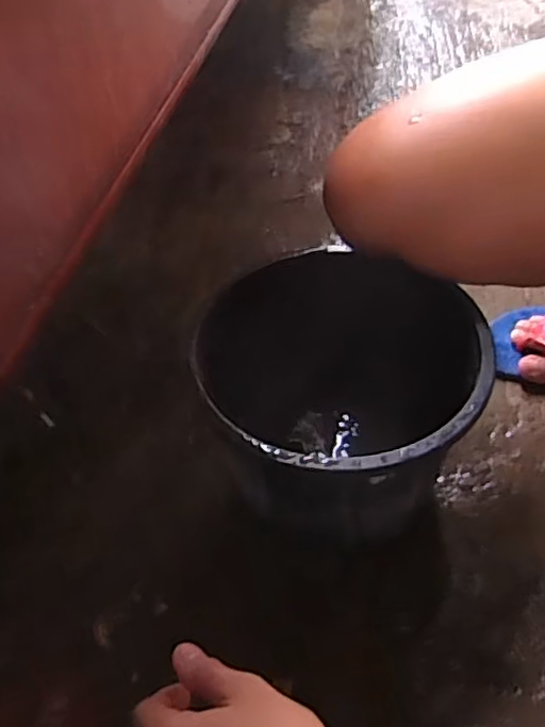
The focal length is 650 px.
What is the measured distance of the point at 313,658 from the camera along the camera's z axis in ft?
1.975

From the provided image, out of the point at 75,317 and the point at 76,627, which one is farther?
the point at 75,317

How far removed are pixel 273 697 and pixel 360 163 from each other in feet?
1.353

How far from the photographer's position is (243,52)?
1.407 m

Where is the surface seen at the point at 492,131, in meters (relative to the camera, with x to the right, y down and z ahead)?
(0.176, -0.185, 0.518)

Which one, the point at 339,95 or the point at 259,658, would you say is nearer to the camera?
the point at 259,658

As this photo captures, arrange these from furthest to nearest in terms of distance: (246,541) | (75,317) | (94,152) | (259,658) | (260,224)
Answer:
(260,224) → (75,317) → (246,541) → (259,658) → (94,152)

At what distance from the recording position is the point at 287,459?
498 mm

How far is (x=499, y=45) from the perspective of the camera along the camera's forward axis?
136.6cm

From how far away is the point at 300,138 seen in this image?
1215 mm

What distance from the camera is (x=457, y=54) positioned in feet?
4.493

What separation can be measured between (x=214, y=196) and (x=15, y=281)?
71.9cm

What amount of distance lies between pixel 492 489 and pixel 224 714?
456 millimetres

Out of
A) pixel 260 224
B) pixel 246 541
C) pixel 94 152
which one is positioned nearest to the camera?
pixel 94 152

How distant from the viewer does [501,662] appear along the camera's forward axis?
59.4cm

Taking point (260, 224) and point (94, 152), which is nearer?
point (94, 152)

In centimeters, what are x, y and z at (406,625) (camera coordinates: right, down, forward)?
(12.9, 25.4, 61.8)

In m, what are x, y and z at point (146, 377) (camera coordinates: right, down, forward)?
(-0.163, 0.018, 0.851)

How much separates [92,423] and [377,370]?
13.19 inches

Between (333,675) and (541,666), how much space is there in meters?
0.194

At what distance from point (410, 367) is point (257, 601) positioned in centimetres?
29.3

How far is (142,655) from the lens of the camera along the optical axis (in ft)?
2.054

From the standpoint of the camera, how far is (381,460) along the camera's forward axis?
0.489 meters
